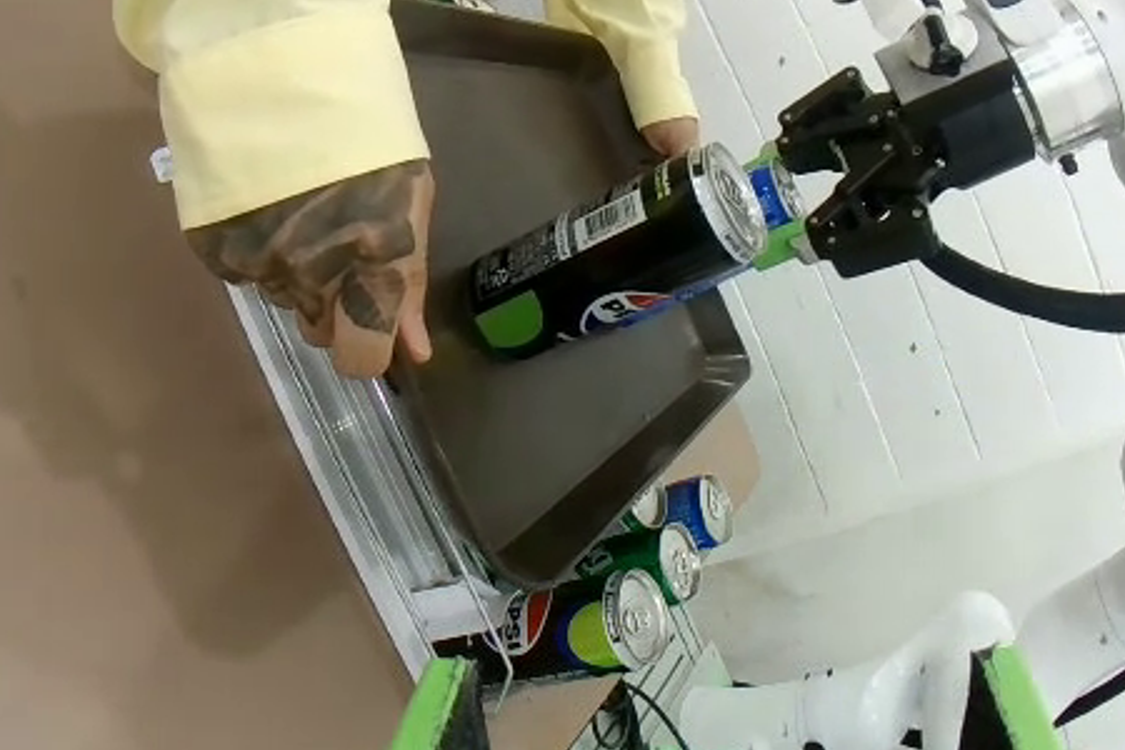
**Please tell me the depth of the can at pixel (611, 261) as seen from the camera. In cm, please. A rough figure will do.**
42 cm

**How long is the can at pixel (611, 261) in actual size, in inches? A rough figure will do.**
6 in

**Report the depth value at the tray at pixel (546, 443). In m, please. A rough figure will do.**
0.49 m

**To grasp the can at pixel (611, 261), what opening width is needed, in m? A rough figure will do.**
0.06 m

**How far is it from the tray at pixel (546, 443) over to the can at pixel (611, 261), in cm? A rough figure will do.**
12 cm

